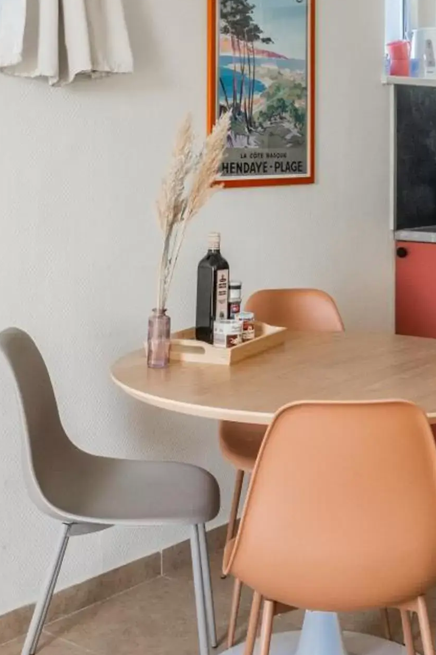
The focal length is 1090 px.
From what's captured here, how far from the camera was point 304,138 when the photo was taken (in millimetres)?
3861

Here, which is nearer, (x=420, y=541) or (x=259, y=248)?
(x=420, y=541)

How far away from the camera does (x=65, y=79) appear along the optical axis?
2958 mm

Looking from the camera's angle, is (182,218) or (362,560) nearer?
(362,560)

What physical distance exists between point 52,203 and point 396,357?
1057mm

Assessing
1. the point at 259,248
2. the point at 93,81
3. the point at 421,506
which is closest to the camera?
the point at 421,506

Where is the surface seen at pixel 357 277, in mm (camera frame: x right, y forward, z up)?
(538, 4178, 191)

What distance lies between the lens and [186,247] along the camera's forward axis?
3.45 meters

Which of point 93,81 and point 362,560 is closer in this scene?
point 362,560

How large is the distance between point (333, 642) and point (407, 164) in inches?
86.0

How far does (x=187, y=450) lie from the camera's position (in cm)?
357

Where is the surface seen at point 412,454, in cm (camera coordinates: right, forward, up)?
(35, 194, -22)

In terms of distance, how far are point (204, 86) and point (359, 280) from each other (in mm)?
1111

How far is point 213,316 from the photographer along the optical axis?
2.89 metres

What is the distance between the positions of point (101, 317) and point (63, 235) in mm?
285

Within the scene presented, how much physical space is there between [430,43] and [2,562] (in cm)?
276

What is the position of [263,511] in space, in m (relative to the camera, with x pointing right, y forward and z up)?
(0.08, 2.01, -0.33)

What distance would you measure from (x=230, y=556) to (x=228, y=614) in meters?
1.05

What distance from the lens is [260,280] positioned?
3751mm

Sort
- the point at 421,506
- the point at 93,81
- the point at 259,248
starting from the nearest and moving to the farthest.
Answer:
the point at 421,506 < the point at 93,81 < the point at 259,248

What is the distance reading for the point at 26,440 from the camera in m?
2.56

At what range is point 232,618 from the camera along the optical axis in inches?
116

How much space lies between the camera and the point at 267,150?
146 inches
